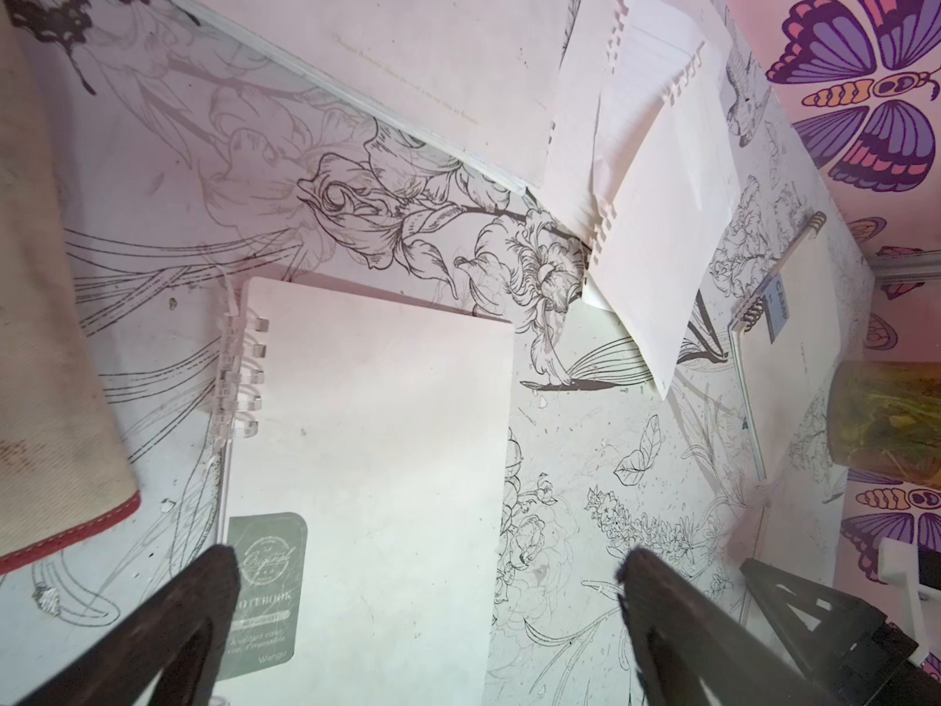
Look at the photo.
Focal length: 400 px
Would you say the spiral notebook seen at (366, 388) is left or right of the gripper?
left
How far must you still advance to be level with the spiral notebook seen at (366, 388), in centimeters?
9.5 cm
